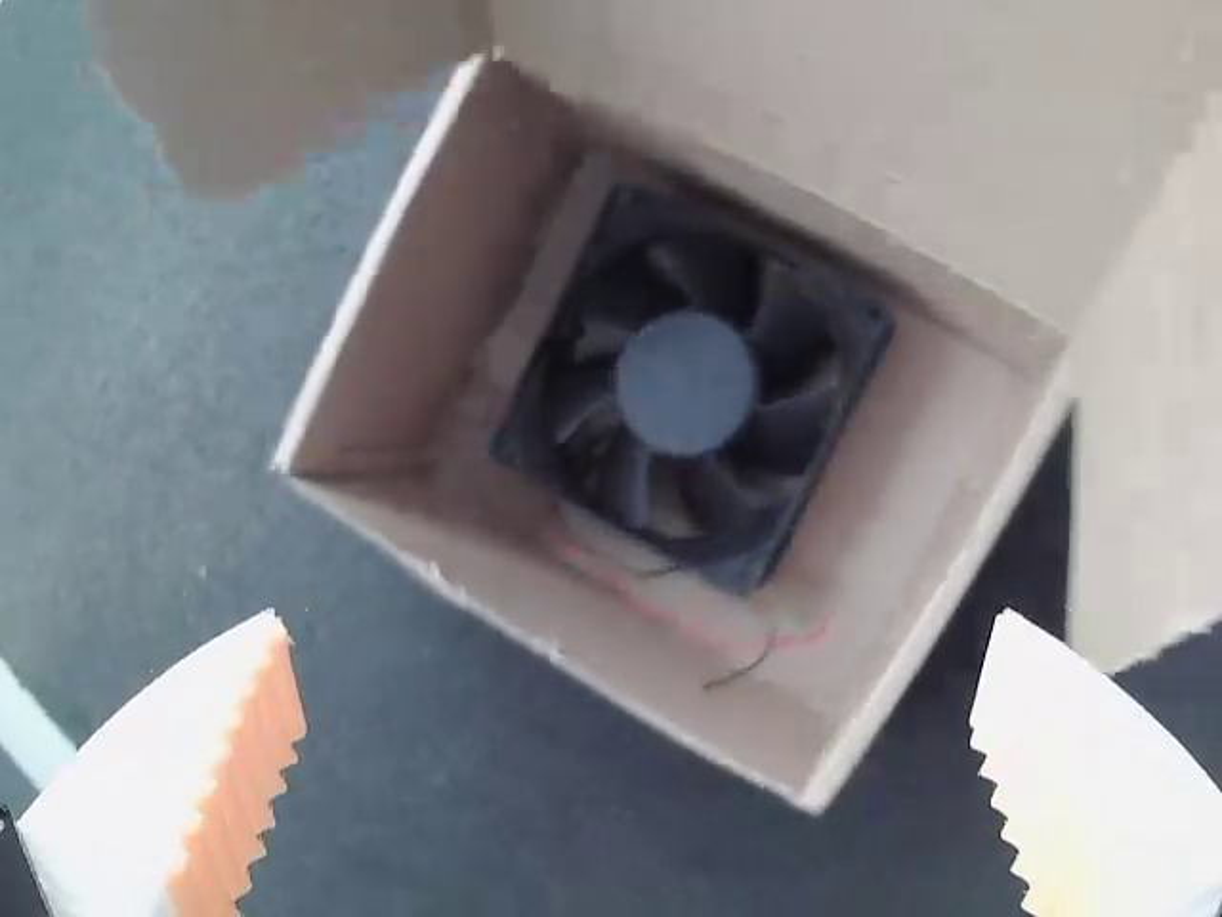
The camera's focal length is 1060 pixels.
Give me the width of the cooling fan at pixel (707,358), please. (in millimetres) Best guess: 91 mm.
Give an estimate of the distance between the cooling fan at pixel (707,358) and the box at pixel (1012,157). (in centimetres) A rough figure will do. roughly 13 cm
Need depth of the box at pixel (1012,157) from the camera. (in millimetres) 182 mm.
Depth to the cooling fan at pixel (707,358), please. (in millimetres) That's 299 mm.
